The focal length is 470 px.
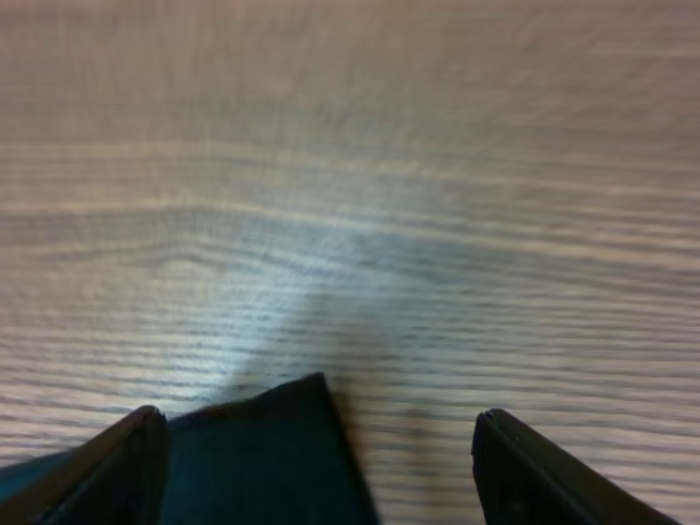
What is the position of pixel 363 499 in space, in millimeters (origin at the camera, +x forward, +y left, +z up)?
(153, -4, -77)

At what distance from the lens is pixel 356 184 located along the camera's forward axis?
0.172 metres

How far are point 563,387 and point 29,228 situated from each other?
19.6 centimetres

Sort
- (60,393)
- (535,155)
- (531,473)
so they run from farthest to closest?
(535,155) > (60,393) > (531,473)

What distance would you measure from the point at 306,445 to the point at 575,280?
10.8cm

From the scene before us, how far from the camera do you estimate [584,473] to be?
0.223 ft

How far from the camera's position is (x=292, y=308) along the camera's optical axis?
6.43 inches

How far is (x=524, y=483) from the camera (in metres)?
0.075

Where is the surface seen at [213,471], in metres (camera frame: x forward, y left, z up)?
(0.153, 0.045, -0.069)

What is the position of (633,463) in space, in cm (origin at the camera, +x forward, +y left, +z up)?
(15.9, -9.2, -6.5)

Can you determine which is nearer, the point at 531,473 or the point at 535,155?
the point at 531,473

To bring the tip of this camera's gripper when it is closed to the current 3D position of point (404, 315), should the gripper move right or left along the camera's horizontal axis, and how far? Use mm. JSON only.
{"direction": "right", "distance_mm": 25}

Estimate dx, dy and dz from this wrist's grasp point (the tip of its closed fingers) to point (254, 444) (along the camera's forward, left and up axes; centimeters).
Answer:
(6.0, 2.5, -2.6)

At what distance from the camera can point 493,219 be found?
0.563 ft

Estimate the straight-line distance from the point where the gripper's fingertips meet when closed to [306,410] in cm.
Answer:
6.5

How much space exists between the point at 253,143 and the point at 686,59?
0.167m

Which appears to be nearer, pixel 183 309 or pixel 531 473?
pixel 531 473

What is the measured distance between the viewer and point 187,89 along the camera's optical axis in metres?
0.176

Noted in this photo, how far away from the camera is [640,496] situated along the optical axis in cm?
15.7

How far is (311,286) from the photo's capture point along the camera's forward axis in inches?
6.50

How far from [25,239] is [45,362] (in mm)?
45

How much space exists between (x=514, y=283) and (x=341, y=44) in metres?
0.110

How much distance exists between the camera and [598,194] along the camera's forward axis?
0.573 feet

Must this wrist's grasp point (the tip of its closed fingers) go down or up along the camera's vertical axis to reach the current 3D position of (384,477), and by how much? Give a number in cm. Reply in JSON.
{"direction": "down", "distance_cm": 3.6}

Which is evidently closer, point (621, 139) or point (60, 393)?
point (60, 393)

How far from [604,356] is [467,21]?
0.437 feet

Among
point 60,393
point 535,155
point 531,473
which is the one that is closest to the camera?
point 531,473
